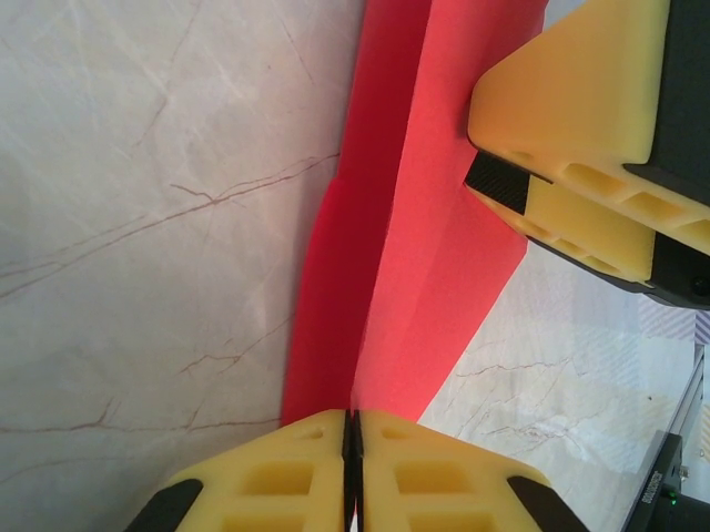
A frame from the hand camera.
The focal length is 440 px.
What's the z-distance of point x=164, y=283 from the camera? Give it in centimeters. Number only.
7.2
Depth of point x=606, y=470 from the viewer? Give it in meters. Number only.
0.267
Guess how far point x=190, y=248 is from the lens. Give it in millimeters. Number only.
74
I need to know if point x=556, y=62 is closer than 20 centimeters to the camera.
Yes
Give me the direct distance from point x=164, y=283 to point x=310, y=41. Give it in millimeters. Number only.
57
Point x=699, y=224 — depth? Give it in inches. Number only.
3.2
